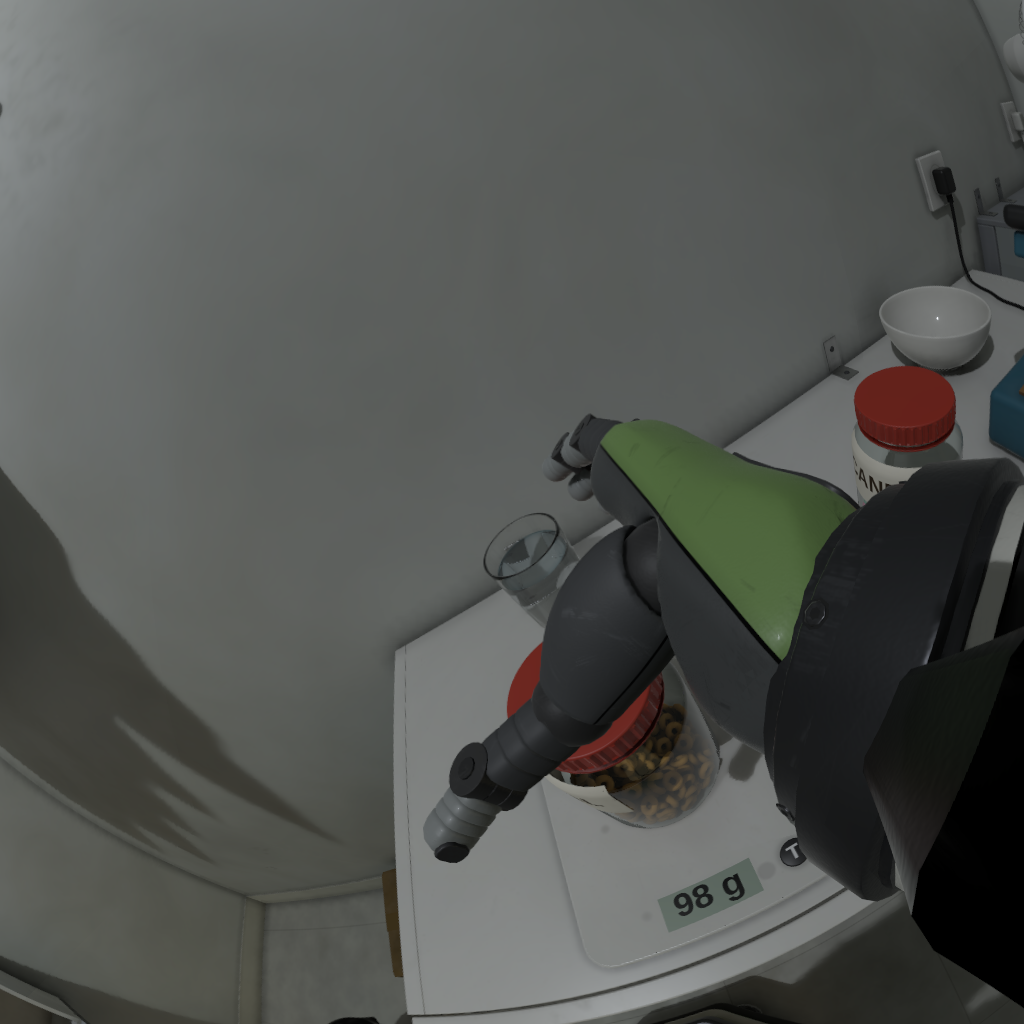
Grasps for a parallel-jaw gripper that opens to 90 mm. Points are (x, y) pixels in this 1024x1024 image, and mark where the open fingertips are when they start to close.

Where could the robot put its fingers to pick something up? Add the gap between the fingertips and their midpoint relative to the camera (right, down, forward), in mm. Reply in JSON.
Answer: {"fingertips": [[850, 432], [963, 430]], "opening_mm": 90, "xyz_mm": [276, -57, 237]}

